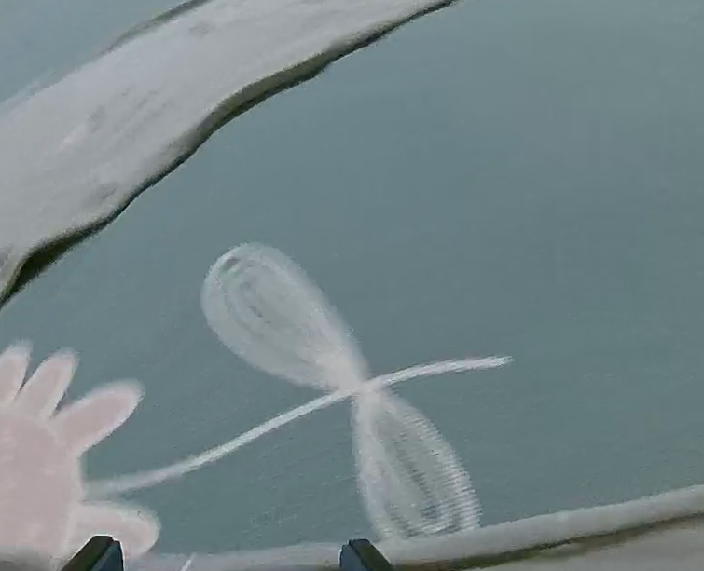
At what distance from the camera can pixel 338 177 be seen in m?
0.281

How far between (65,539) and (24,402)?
0.063 m

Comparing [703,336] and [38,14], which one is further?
[38,14]

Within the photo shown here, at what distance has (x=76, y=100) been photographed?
36.7cm

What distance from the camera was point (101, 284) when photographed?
265 mm

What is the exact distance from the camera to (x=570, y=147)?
274mm

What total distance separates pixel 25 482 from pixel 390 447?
123mm

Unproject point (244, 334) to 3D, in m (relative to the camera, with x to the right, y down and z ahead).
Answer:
(-0.037, 0.017, 0.235)

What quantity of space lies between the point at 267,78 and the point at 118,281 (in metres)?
0.130

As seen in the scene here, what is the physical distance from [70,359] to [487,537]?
162 mm

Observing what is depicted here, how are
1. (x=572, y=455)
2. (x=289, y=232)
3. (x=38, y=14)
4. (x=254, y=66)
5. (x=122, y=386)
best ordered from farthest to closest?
(x=38, y=14), (x=254, y=66), (x=289, y=232), (x=122, y=386), (x=572, y=455)

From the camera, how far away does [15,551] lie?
0.189 meters

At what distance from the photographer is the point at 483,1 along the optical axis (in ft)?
1.201

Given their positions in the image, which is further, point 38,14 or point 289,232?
point 38,14

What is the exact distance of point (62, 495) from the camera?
20.3cm

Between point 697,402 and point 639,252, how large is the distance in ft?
0.202

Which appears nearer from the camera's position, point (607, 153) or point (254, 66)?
point (607, 153)

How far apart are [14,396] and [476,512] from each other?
17.1cm

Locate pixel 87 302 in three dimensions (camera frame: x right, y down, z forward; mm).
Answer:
(-104, 5, 260)

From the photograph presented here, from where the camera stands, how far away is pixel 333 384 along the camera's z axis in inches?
8.50

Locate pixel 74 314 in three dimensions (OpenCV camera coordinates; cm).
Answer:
(-10.8, 1.0, 25.7)

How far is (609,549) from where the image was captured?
0.166 m

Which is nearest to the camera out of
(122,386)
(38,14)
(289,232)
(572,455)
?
(572,455)
